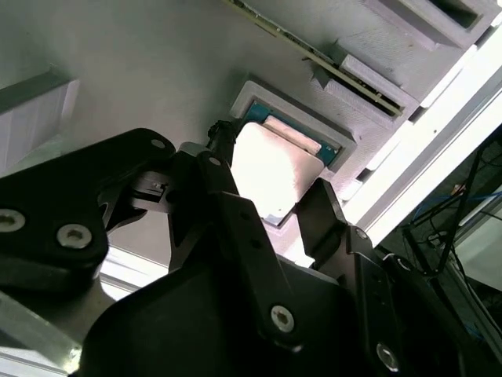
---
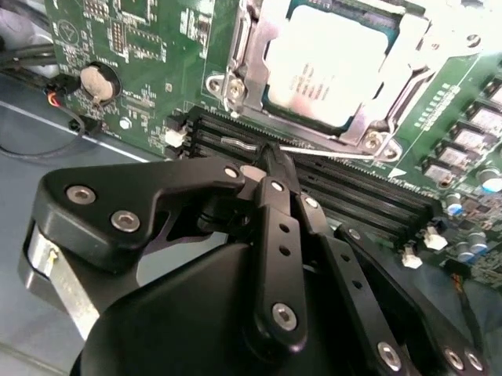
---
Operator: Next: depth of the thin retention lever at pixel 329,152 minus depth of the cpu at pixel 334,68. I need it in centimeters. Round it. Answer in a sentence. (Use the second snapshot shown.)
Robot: It's 3 centimeters farther away.
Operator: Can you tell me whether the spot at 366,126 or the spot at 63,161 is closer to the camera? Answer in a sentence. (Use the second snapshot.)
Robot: The spot at 366,126 is closer.
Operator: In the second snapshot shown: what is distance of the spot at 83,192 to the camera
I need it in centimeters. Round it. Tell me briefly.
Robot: About 7 centimeters.
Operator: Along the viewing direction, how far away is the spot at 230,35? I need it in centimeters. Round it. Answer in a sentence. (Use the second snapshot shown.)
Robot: I'd say 14 centimeters.
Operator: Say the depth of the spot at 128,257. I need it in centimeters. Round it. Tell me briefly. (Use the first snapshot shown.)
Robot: 21 centimeters or so.
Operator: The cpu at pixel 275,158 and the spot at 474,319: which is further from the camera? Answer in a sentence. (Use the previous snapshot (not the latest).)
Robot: I'd go with the spot at 474,319.
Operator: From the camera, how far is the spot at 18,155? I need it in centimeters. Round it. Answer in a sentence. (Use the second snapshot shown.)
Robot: The camera is 18 centimeters from the spot at 18,155.
